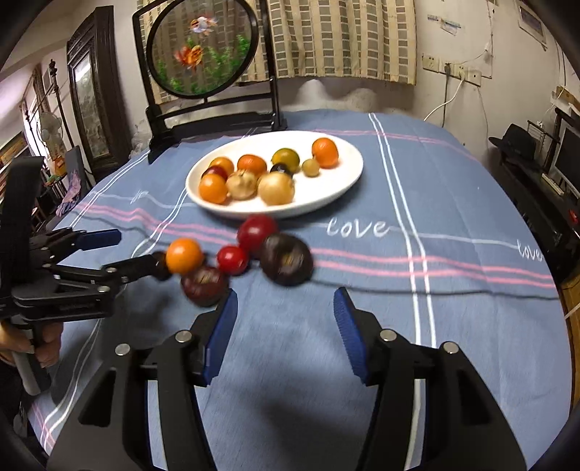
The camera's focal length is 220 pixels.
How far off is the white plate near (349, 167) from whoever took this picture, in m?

0.301 m.

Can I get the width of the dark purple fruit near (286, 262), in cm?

4.6 cm.

